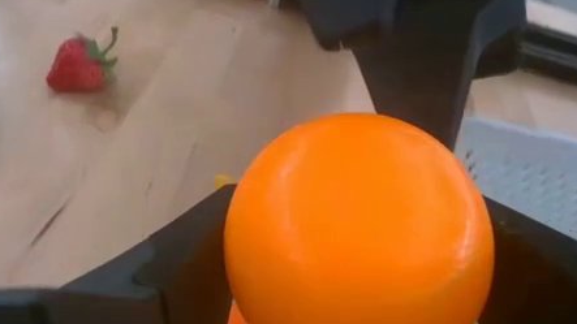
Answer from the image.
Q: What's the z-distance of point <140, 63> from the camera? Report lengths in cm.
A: Point <140, 63> sits about 30.8cm away.
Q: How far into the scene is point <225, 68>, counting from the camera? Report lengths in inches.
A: Somewhere near 12.8in.
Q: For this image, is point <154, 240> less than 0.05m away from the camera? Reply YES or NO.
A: NO.
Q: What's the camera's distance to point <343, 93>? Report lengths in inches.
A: Close to 13.3in.
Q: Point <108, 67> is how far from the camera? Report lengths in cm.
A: Somewhere near 27.1cm.
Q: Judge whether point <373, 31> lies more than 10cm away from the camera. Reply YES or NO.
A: NO.
